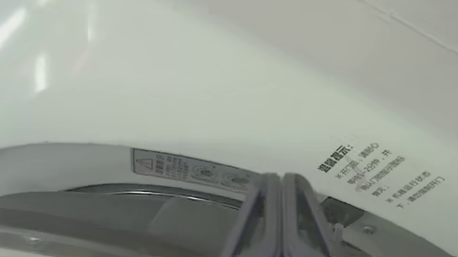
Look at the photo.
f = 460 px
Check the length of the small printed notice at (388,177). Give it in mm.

39 millimetres.

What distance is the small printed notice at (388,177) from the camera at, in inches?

6.3 inches.

